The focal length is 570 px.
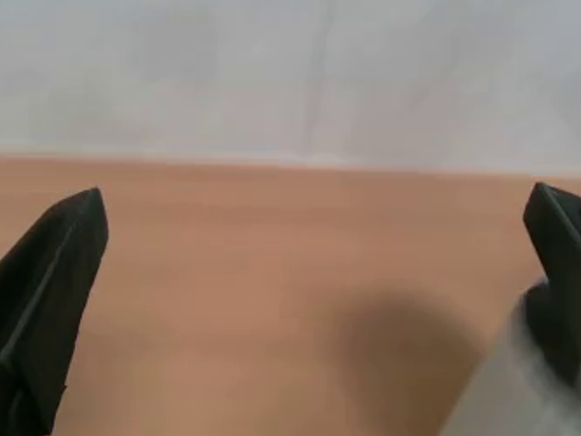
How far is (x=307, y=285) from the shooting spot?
62.7cm

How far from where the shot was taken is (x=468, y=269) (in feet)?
2.261

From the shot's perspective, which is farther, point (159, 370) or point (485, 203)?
point (485, 203)

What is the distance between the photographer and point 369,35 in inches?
29.48

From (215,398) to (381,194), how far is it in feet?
1.293

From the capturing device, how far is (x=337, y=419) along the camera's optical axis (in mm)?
502

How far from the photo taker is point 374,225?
0.728 metres

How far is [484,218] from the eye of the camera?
2.543 ft

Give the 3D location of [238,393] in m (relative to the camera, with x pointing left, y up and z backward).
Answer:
(0.047, -0.159, -0.506)

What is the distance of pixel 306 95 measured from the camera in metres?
0.797

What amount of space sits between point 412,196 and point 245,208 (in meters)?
0.239

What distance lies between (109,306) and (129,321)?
1.18 inches

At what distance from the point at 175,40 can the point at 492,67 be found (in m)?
0.436

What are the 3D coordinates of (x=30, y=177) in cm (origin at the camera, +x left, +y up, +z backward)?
(32.6, 5.1, -70.2)

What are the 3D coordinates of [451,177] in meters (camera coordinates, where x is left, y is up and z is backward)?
(-0.238, 0.060, -0.846)

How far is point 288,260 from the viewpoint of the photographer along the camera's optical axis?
0.653m

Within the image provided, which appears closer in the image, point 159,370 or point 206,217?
point 159,370

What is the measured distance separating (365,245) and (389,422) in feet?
0.800

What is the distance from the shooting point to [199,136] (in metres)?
0.822

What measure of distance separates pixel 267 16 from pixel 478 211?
0.384 metres
